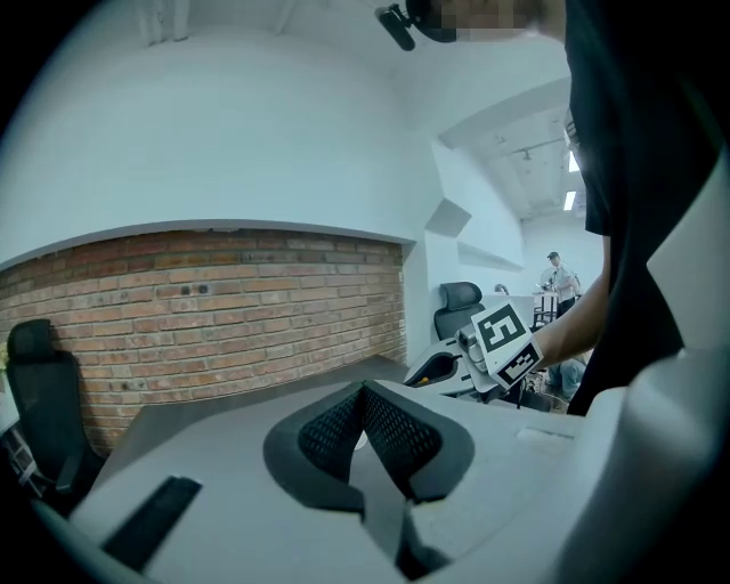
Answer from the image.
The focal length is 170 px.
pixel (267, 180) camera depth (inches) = 21
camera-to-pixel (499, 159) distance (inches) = 79
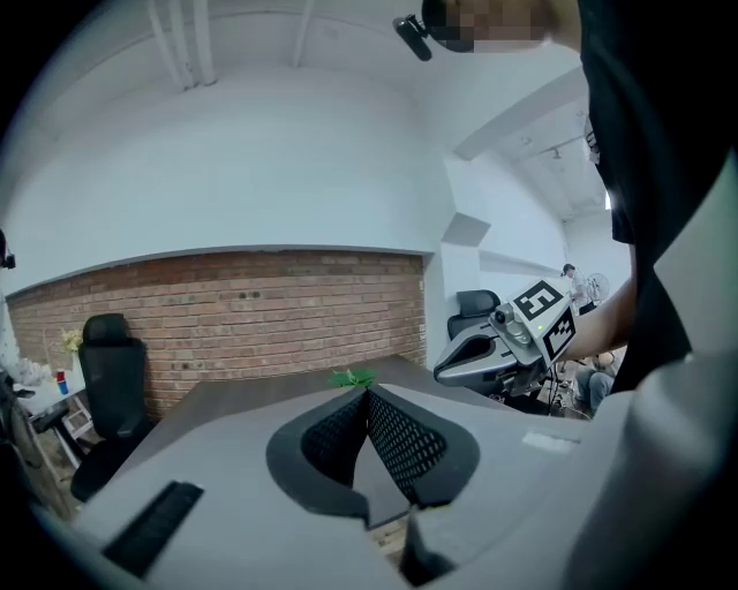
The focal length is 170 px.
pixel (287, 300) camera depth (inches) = 35
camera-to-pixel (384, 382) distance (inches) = 31
